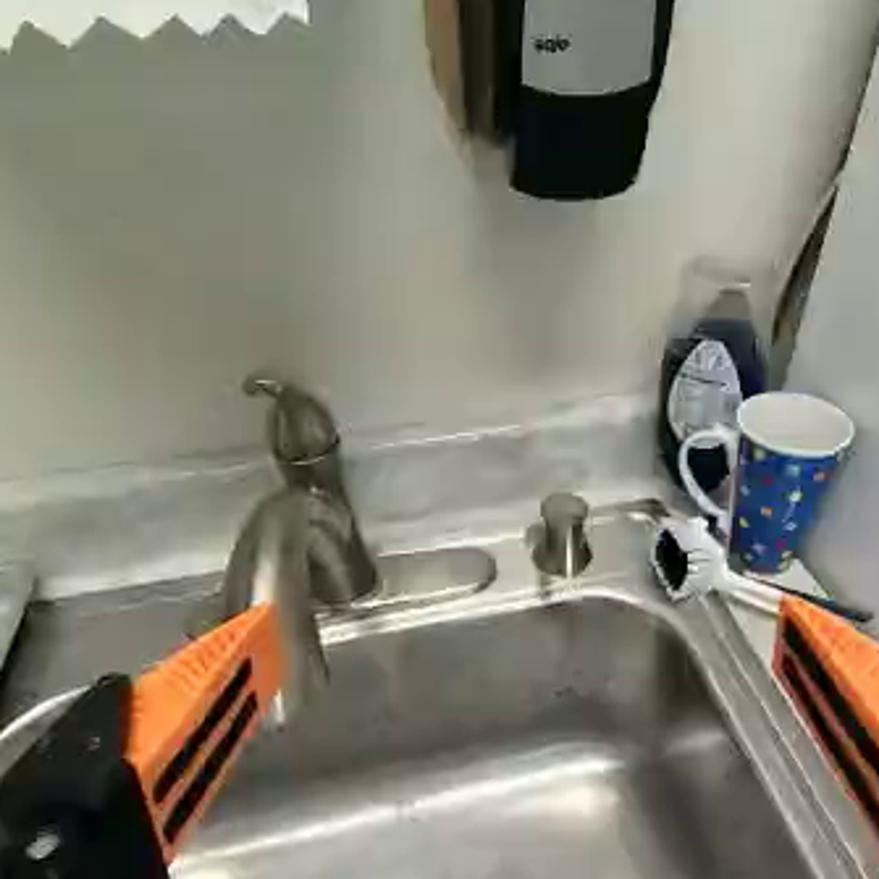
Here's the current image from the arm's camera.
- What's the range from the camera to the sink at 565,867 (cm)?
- 56.0 cm.
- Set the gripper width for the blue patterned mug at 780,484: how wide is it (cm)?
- 13.5 cm.
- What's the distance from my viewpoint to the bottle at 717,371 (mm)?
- 523 mm.
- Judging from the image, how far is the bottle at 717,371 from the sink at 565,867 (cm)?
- 45.8 cm.
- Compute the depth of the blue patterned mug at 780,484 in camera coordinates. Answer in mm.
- 486 mm.
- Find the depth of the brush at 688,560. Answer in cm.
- 50.9 cm.
